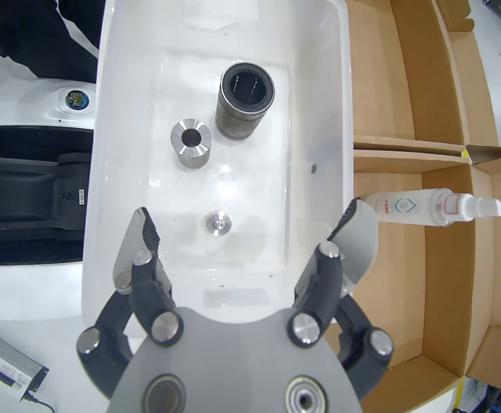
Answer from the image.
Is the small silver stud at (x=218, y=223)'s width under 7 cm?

yes

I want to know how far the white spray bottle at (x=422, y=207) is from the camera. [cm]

about 18.2 cm

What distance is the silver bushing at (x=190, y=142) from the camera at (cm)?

about 18.4 cm

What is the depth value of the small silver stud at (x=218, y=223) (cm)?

about 22.7 cm

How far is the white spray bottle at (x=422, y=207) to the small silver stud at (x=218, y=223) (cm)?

about 22.3 cm

